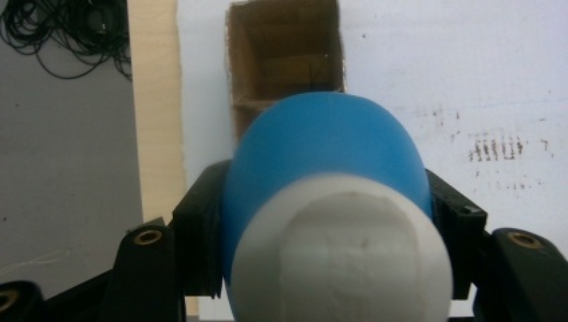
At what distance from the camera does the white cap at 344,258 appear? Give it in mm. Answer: 56 mm
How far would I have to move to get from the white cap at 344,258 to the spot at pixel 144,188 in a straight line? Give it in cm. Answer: 48.1 cm
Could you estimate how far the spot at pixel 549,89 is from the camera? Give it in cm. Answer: 39.7 cm
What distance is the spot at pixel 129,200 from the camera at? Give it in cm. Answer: 115.4 cm
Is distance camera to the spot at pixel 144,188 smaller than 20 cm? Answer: no
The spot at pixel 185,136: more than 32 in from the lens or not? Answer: no
